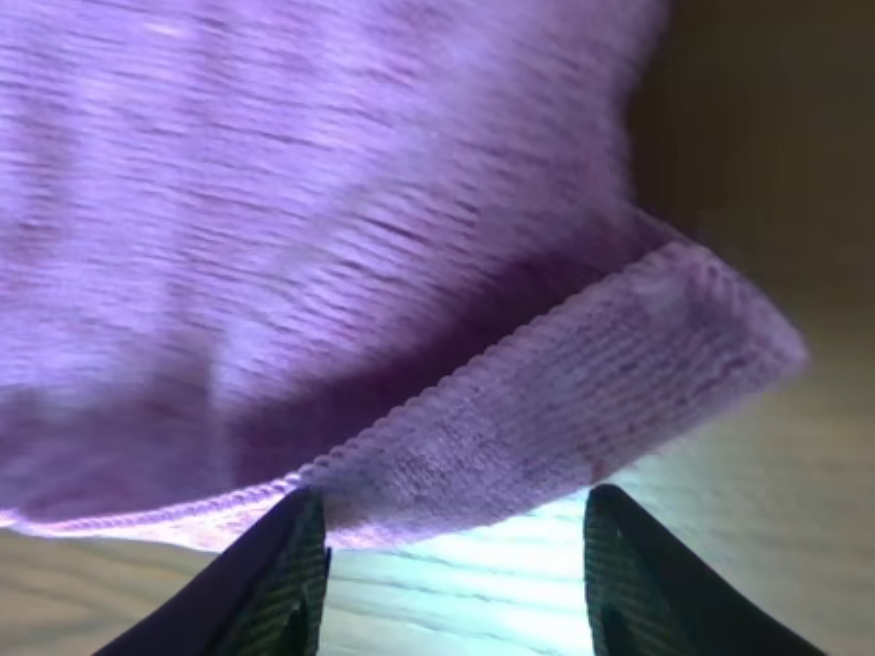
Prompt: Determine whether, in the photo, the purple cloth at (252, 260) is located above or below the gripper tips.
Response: above

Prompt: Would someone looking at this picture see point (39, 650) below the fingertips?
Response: yes

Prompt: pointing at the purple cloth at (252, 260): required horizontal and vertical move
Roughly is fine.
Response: left by 2 inches, up by 1 inch

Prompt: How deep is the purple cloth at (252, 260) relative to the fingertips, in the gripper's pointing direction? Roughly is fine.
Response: approximately 3 inches

